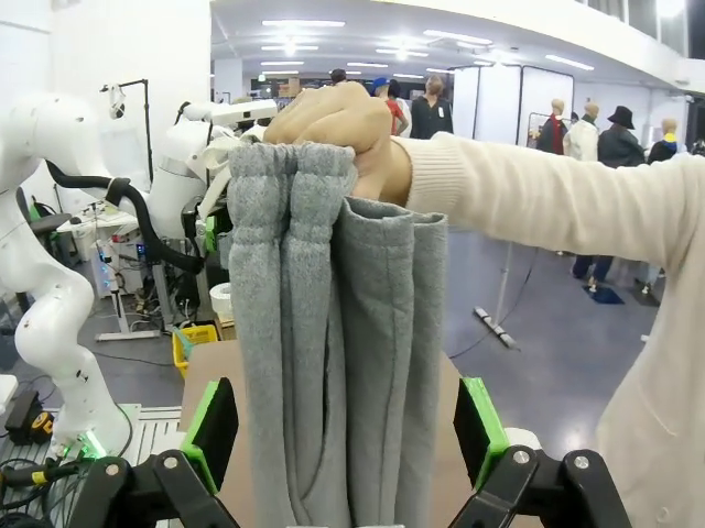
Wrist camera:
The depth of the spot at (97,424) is 69.0 cm.
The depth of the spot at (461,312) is 273.3 cm.
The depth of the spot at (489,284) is 312.9 cm.
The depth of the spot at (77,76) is 288.0 cm.
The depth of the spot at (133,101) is 209.4 cm.
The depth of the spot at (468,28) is 405.8 cm.
